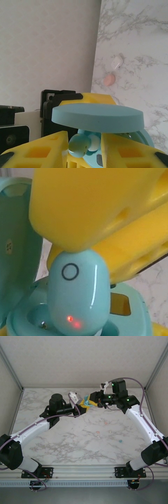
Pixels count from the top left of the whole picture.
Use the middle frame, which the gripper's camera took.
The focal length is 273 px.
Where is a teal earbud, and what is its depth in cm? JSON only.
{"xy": [75, 298], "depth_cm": 6.3}
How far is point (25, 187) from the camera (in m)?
0.08
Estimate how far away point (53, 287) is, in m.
0.07
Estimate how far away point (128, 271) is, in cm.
9.3
